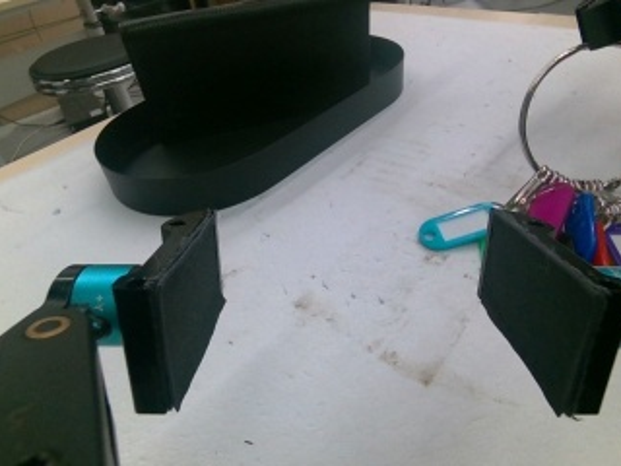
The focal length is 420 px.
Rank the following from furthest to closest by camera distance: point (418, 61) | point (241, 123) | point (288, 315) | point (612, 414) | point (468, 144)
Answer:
point (418, 61), point (241, 123), point (468, 144), point (288, 315), point (612, 414)

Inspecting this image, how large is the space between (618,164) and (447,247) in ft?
0.46

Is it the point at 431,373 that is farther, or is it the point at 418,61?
the point at 418,61

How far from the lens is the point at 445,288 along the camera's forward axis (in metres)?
0.21

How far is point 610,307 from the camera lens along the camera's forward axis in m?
0.07

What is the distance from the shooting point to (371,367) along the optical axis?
0.593ft

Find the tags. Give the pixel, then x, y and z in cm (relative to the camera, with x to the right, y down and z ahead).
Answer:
(571, 224), at (13.0, -0.4, 20.8)

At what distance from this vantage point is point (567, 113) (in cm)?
32.6

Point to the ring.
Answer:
[522, 107]

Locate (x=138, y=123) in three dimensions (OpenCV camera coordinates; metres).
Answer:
(-0.146, -0.094, 0.359)

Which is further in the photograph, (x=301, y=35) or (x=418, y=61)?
(x=418, y=61)

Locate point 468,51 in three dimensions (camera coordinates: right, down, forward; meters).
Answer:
(0.170, -0.196, 0.449)

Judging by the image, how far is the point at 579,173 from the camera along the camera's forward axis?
0.872 ft

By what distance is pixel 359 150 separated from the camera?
318 mm

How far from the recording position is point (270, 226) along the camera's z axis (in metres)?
0.26

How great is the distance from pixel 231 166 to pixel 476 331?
0.554 feet

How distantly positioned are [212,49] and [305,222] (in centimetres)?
16.1

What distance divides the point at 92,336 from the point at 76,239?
9.56 inches

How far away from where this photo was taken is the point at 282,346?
0.639 ft
